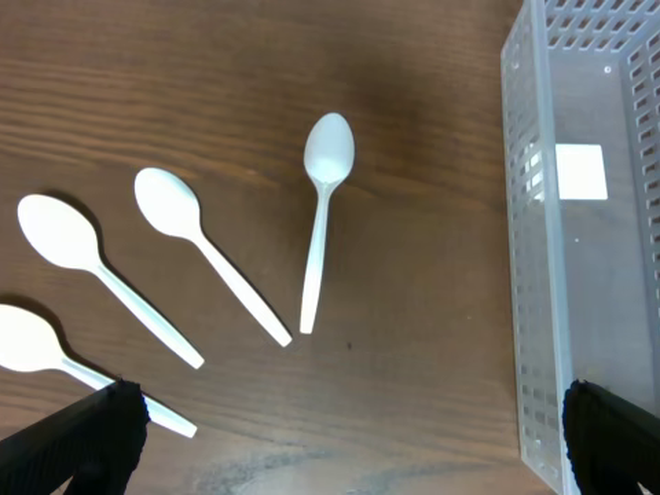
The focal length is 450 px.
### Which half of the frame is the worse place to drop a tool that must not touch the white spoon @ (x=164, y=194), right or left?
Left

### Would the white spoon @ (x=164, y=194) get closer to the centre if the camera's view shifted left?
Yes

